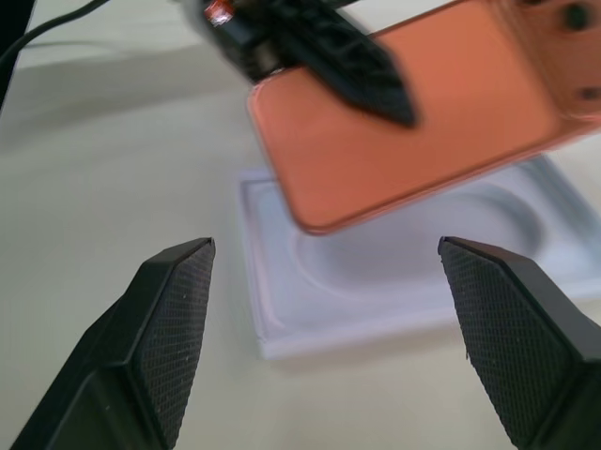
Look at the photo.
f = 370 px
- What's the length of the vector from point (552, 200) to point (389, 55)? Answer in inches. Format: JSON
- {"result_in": 5.9}
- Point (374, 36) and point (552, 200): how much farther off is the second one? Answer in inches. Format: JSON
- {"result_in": 2.6}
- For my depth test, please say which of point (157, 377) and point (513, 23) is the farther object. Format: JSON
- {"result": "point (513, 23)"}
